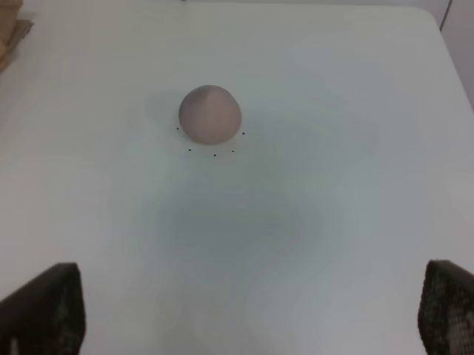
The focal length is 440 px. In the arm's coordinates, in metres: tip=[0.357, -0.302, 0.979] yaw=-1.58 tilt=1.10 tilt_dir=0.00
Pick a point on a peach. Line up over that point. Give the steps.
Peach: at (210, 112)
Where the gripper would land: below the picture
Gap right in the picture ≈ -0.033 m
Gap up in the picture ≈ 0.298 m
Picture right, in the arm's axes = (cos(yaw), sin(yaw)) = (cos(-1.58), sin(-1.58)) = (-0.009, -1.000)
Picture up, in the arm's axes = (-sin(yaw), cos(yaw)) = (1.000, -0.009)
Move = gap right · picture right + gap up · picture up = -0.033 · (-0.009, -1.000) + 0.298 · (1.000, -0.009) = (0.298, 0.030) m
Goal = tip + move = (0.357, -0.302) + (0.298, 0.030) = (0.655, -0.272) m
Distance to move = √(0.298² + 0.030²) = 0.300 m
Lined up before the move (within 0.02 m)? 0.300 ≥ 0.02, so no
